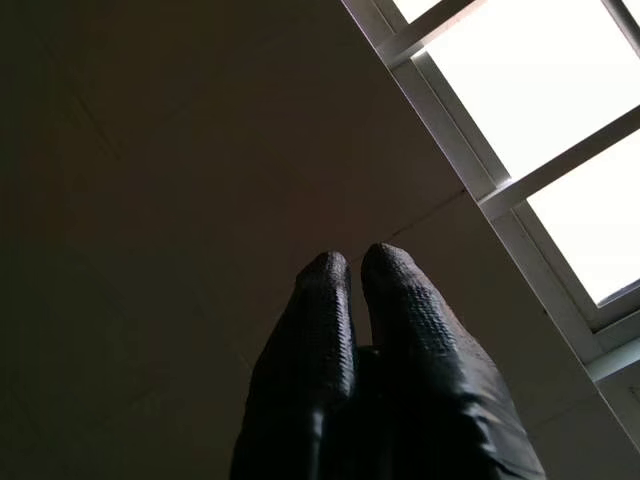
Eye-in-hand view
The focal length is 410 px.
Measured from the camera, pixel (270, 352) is 6.5 centimeters away.
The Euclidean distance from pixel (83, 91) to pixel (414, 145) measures 30.4 centimeters.
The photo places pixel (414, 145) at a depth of 32.8 centimeters.
